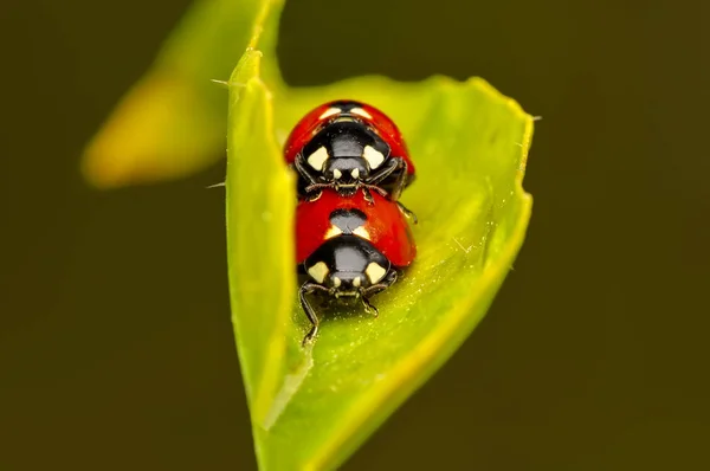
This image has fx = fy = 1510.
**Estimate how far from the lens the ladybug near (x=349, y=247) is.**
It's about 6.4 cm away.

**How long would a straight line from the pair of mating ladybug near (x=348, y=202) to the ladybug near (x=349, y=247) be?**
I'd say 0.2 cm.

